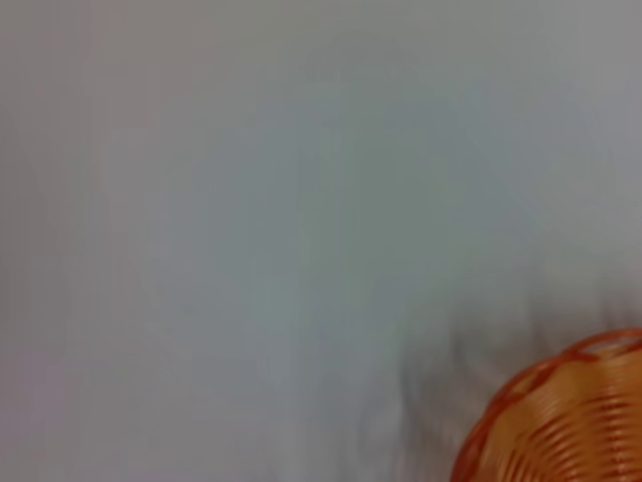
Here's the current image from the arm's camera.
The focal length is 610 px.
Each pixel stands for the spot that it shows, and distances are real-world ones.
distance between the point at (251, 399) and the point at (545, 53) - 18.8 cm
distance between the point at (316, 458) and the point at (637, 52) - 21.8 cm
distance between the point at (104, 165) and the point at (251, 14) - 8.2 cm
